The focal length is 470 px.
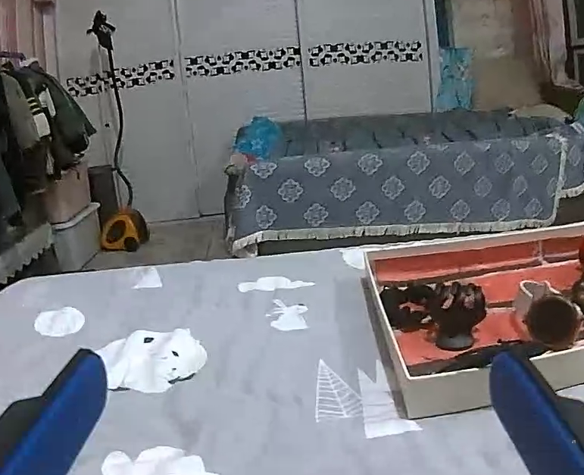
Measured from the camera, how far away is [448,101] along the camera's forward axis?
137.39 inches

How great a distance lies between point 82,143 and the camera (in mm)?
2412

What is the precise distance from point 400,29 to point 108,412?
3.634 m

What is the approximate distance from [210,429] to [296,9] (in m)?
3.495

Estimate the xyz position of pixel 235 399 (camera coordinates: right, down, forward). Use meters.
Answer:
(-0.041, 0.120, 0.328)

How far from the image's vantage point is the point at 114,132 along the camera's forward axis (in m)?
3.361

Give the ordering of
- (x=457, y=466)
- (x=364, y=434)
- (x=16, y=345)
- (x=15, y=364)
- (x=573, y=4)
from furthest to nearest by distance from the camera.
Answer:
1. (x=573, y=4)
2. (x=16, y=345)
3. (x=15, y=364)
4. (x=364, y=434)
5. (x=457, y=466)

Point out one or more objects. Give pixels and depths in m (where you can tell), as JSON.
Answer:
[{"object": "bedspread", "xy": [220, 444], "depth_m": 0.281}, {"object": "watch", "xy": [549, 315], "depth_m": 0.324}, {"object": "tray", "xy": [560, 383]}]

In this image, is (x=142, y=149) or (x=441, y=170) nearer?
(x=441, y=170)

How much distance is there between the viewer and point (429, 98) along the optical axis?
3.506 m

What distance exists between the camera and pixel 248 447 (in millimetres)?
278

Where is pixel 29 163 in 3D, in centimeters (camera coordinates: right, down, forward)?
(-128.8, -35.0, 201.1)

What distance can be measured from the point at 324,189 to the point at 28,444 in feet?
5.084

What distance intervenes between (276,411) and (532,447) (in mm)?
250

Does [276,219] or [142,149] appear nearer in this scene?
[276,219]

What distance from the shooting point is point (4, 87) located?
1.819 m

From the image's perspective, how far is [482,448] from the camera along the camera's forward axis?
0.812 feet

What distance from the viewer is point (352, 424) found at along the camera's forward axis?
0.953ft
